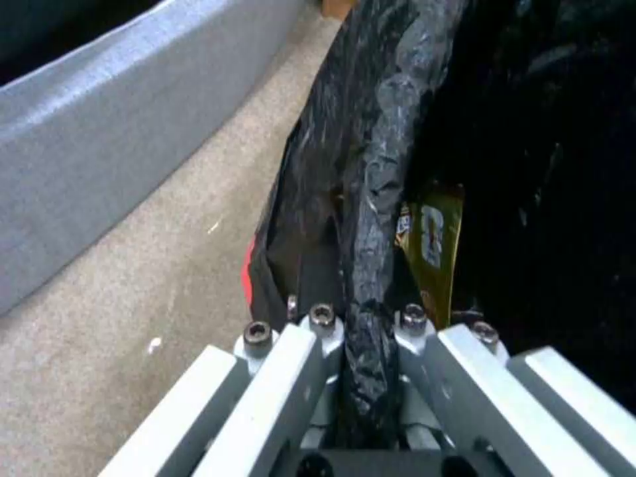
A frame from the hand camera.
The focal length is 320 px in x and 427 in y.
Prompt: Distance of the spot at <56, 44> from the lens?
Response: 13.4 inches

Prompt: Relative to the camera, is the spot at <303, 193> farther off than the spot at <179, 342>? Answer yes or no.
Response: no

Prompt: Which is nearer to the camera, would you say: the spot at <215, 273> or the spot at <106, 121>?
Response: the spot at <106, 121>

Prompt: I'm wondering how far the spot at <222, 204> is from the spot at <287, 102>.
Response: 8.7 inches

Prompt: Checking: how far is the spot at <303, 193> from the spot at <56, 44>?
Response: 14.7 inches

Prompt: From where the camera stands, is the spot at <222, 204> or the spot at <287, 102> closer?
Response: the spot at <222, 204>

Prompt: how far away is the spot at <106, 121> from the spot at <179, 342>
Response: 8.8 inches

